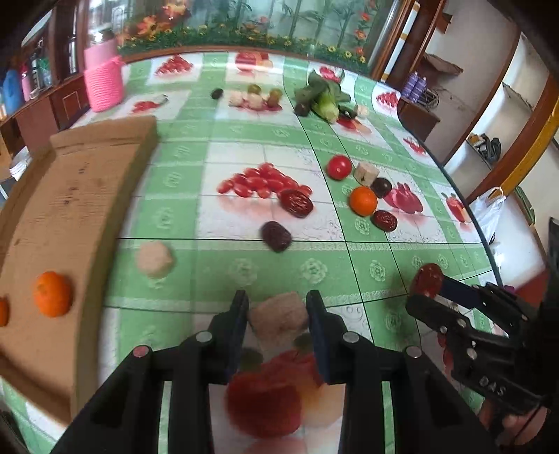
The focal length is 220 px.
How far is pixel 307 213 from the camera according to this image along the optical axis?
19.2cm

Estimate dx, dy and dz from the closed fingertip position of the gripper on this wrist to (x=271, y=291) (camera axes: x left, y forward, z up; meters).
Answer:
(0.003, 0.025, -0.003)

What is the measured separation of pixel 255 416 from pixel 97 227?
0.197 metres

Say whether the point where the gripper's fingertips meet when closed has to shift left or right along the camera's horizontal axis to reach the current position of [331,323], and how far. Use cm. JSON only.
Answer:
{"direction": "right", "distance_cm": 2.5}

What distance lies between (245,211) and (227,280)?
6.7cm

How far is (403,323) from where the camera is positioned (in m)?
0.161

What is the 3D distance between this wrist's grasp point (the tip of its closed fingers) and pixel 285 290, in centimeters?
2.9

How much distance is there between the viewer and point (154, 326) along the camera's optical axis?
122mm

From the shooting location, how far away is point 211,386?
0.361ft

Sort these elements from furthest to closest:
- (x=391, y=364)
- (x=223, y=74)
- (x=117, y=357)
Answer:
(x=223, y=74)
(x=117, y=357)
(x=391, y=364)

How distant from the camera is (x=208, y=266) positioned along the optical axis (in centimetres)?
15.5

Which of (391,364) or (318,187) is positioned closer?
(391,364)

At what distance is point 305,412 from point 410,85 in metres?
1.632

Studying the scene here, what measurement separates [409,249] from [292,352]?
0.176m

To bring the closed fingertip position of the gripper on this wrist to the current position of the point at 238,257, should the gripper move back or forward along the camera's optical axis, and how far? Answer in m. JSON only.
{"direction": "forward", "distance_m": 0.034}

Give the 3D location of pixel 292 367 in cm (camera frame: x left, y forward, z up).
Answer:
(-1.1, 12.8, -8.6)

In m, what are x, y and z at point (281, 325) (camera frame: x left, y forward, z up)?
(-0.003, 0.109, -0.046)

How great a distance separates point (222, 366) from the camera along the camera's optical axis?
2.65 inches

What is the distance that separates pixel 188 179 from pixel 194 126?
0.358 ft

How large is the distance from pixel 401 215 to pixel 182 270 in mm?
253

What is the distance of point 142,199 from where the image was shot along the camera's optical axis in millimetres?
171

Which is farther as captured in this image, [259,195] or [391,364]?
[259,195]

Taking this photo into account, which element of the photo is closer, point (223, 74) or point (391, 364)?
point (391, 364)

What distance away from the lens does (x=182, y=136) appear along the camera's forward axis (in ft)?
0.759

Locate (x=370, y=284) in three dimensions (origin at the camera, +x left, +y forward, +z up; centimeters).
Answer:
(-8.5, 17.8, -3.9)

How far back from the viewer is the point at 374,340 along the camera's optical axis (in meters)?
0.149

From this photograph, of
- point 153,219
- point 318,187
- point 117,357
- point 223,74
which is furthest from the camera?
point 223,74
